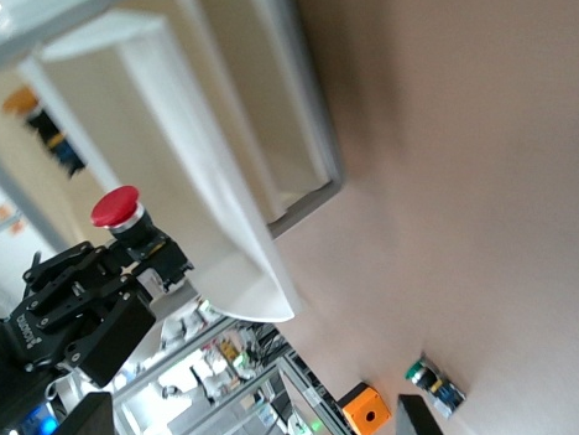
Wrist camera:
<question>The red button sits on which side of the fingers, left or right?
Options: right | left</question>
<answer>left</answer>
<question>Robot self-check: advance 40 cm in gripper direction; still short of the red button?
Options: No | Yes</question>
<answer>No</answer>
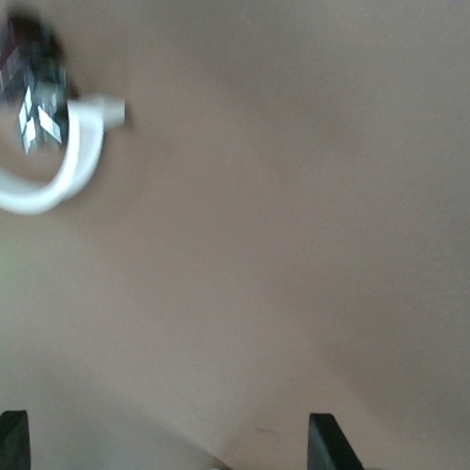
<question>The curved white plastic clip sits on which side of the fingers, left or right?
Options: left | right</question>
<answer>left</answer>
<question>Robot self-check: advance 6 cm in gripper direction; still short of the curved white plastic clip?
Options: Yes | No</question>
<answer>Yes</answer>
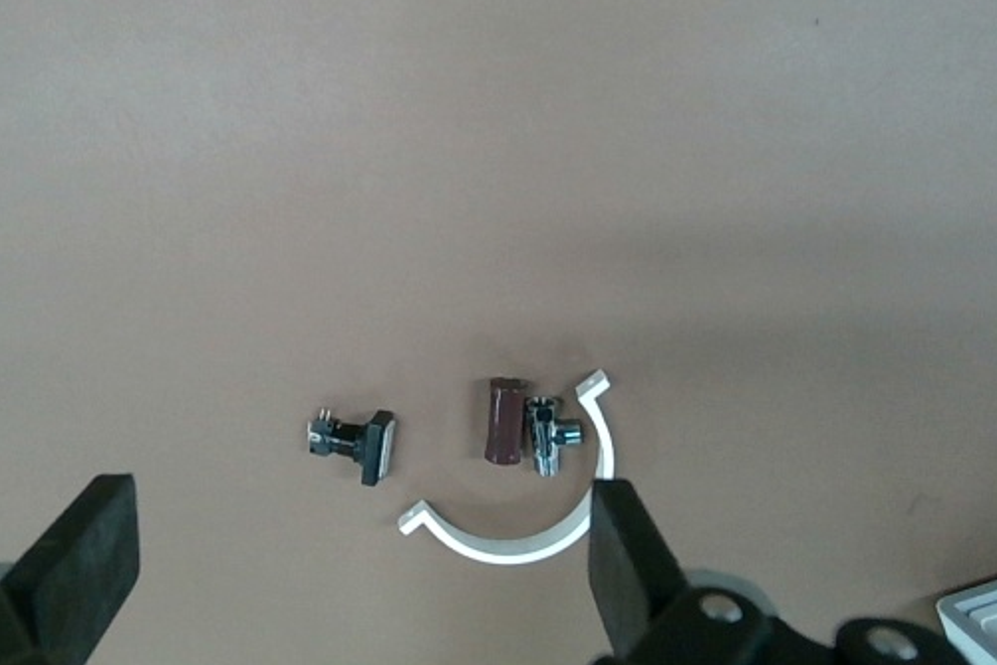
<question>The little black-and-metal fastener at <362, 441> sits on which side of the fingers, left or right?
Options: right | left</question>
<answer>left</answer>
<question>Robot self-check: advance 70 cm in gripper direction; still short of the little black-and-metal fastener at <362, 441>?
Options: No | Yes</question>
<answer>No</answer>
